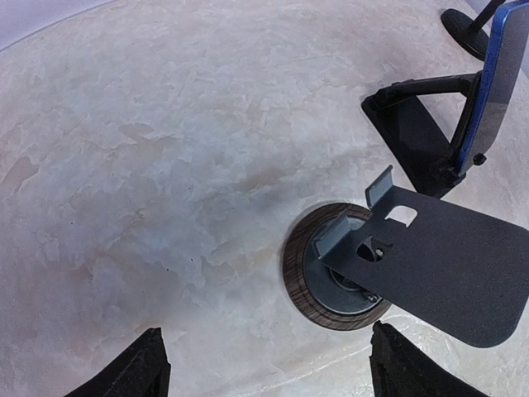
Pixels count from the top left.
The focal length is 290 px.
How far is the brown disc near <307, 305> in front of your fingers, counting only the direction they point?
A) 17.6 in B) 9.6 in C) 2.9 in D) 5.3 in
C)

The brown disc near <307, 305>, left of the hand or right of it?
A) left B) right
B)

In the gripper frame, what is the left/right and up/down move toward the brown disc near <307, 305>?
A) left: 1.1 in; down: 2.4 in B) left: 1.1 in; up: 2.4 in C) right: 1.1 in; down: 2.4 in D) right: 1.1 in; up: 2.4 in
C)

